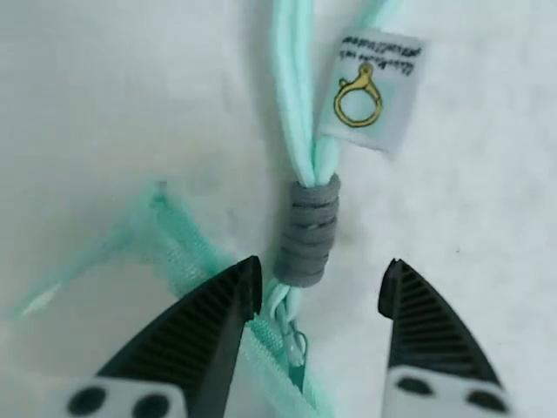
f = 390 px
(1) Please tell me how long the grey bead at pixel (309,230) is. Reply in plain English.
Solution: Looks like 39 mm.
(2) Grasp planning: width of the grey bead at pixel (309,230)? Reply in plain English.
Solution: The grey bead at pixel (309,230): about 18 mm.
(3) What's the camera depth reading for the grey bead at pixel (309,230)? Reply in plain English.
Solution: It's 142 mm away.
(4) What is the depth value of the zip slider at pixel (296,349)? Reply in plain English.
Solution: Depth: 160 mm.
(5) What distance separates the white tag at pixel (370,91) from the camera? Reply in plain English.
Solution: Close to 128 mm.
